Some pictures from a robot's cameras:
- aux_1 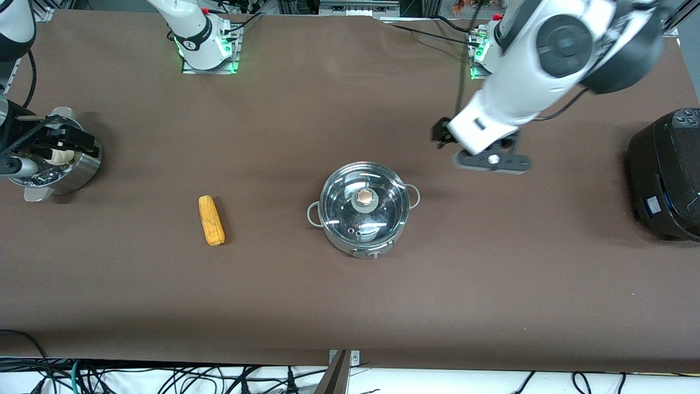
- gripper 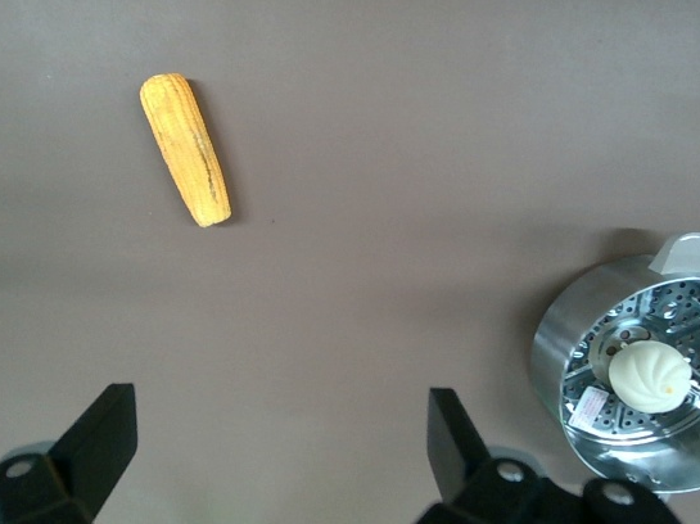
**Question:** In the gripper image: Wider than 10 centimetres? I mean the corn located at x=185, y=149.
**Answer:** No.

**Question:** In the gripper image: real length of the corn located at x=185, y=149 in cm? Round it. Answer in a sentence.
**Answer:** The span of the corn located at x=185, y=149 along its longest direction is 15 centimetres.

